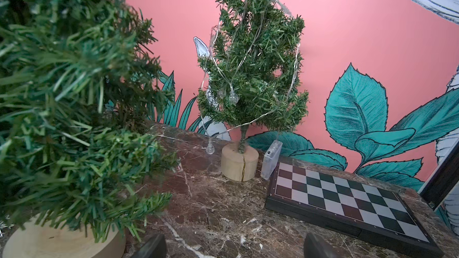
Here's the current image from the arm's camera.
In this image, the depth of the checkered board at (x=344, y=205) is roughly 13 in.
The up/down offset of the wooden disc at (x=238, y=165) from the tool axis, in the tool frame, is 5 in down.
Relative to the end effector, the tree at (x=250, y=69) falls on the right.
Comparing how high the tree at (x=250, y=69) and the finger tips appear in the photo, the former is higher.
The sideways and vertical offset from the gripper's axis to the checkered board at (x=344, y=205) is 9 in right and 6 in down.
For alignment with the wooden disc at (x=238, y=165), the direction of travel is right.
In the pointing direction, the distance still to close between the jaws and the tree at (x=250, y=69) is 11 in.
